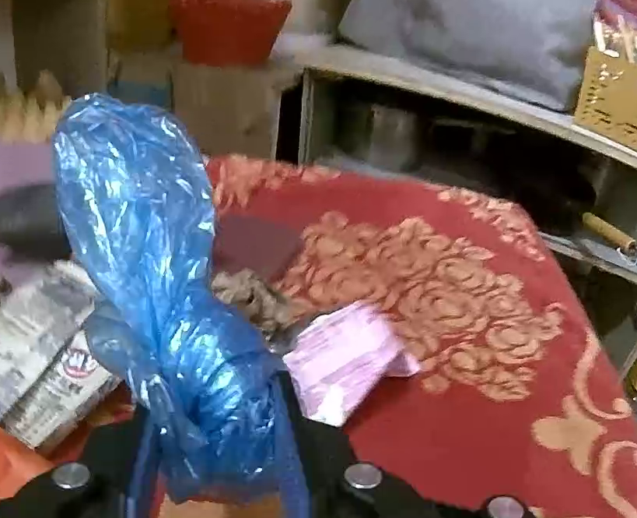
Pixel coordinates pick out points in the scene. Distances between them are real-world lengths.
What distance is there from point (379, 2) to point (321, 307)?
791mm

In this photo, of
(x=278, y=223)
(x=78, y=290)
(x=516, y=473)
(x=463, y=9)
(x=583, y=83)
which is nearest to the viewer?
(x=516, y=473)

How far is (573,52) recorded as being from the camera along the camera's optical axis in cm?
67.5

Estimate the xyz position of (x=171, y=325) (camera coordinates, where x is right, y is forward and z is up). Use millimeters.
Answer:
(-40, 126, -19)

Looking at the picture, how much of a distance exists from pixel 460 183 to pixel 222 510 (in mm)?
831

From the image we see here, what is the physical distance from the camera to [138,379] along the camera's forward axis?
4.72 inches

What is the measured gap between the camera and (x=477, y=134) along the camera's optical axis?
1.020 metres

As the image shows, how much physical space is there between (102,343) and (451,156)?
38.57 inches

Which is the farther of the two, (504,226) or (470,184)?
(470,184)

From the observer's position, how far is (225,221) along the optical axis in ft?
1.183

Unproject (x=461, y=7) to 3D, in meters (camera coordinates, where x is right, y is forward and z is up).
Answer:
(0.270, 0.731, 0.428)

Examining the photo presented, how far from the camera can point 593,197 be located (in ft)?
2.562

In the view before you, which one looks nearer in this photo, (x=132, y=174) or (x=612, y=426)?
(x=132, y=174)

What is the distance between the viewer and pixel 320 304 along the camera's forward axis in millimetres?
311

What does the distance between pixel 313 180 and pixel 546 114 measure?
18.96 inches

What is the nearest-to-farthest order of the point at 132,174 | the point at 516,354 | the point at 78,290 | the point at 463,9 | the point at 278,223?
the point at 132,174, the point at 78,290, the point at 516,354, the point at 278,223, the point at 463,9

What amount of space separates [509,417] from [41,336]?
0.849 ft

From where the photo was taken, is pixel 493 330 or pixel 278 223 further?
pixel 278 223

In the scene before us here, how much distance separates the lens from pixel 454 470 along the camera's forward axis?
8.54 inches

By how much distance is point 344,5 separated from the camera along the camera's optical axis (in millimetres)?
955

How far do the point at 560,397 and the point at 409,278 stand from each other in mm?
142

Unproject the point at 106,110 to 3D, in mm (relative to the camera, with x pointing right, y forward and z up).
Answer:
(-70, 145, 51)

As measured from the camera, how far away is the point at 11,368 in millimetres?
194
